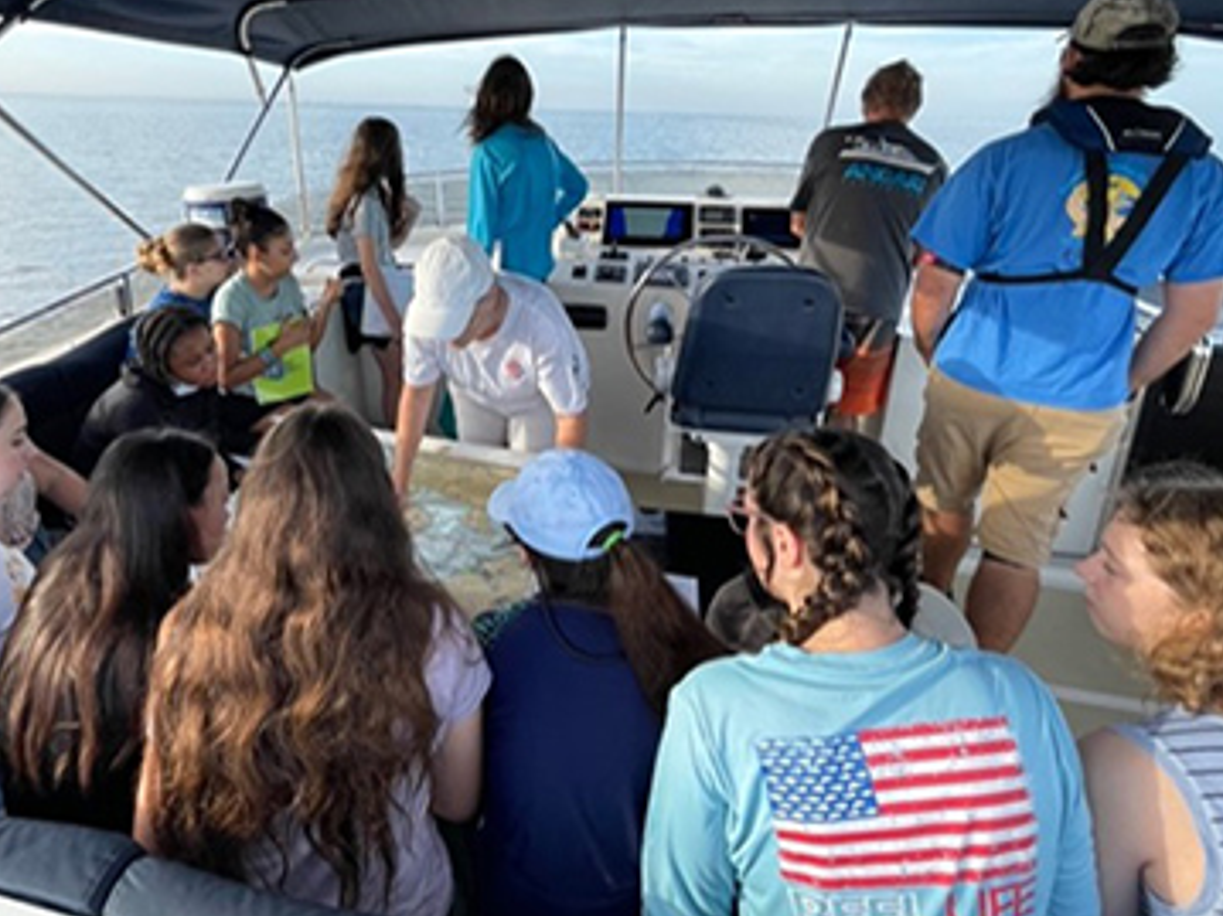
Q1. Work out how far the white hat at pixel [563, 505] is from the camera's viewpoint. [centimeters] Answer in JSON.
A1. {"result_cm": 164.4}

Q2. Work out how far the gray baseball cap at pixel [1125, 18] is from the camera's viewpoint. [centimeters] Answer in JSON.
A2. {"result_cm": 222.7}

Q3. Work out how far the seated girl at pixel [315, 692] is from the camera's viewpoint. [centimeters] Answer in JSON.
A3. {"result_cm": 150.5}

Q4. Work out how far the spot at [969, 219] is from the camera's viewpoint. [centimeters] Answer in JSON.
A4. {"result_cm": 243.1}

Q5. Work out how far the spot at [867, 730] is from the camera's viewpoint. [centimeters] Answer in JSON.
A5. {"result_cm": 131.4}

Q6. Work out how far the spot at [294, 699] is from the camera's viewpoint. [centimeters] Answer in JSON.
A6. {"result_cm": 150.8}

